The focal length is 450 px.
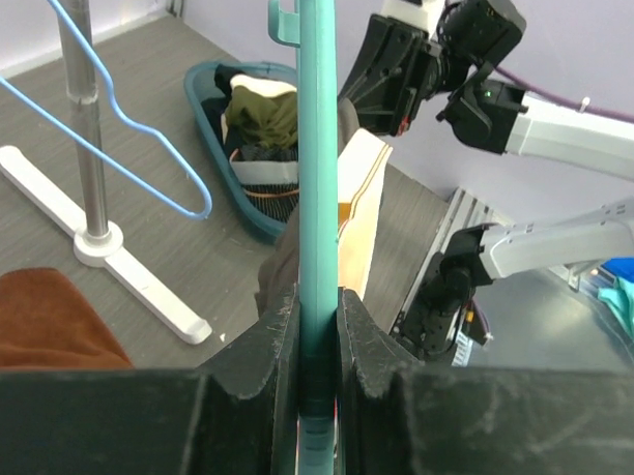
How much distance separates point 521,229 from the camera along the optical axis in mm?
593

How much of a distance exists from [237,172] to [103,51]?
1.335ft

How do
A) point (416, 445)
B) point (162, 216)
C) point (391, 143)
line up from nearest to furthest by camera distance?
point (416, 445), point (162, 216), point (391, 143)

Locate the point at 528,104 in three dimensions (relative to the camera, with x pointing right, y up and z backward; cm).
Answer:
(22.4, 14.1, -47.0)

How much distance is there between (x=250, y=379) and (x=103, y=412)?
43 millimetres

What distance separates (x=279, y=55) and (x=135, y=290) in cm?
62.0

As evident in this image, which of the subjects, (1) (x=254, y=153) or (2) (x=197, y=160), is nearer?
(1) (x=254, y=153)

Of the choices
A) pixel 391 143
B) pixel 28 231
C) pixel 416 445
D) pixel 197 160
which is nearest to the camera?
pixel 416 445

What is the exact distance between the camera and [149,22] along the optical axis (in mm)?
902

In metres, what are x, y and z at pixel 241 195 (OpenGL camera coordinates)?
(-0.102, 0.058, -0.613)

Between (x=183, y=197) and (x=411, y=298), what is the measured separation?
0.39 m

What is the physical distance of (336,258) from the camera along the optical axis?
0.12 meters

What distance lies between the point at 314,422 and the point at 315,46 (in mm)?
100

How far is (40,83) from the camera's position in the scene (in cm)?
70.8

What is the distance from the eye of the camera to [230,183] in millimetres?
623

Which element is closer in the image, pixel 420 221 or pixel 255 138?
pixel 255 138

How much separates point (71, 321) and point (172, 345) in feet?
0.38

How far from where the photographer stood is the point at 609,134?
44.5 cm

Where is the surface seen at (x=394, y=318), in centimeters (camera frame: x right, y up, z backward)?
(12.0, -12.5, -69.2)

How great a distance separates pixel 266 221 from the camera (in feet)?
1.98

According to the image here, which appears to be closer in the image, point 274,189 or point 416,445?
point 416,445

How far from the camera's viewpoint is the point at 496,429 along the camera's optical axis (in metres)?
0.03

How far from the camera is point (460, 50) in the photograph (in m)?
0.46
